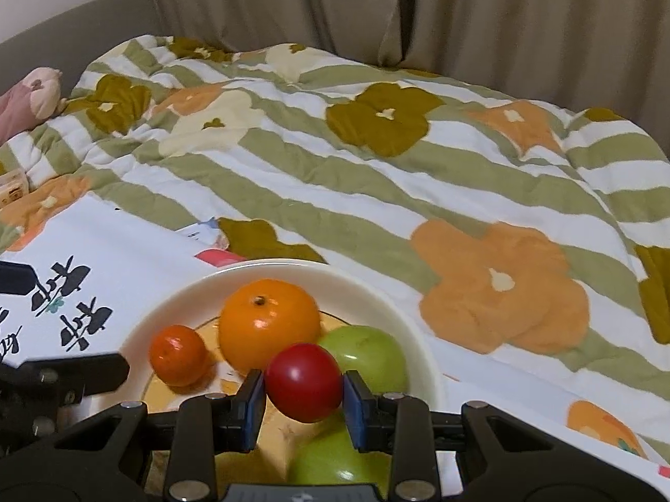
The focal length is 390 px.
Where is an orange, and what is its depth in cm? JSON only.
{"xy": [270, 316], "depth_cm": 20.8}
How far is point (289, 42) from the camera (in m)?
1.147
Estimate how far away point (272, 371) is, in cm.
13.8
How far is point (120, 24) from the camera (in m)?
1.125
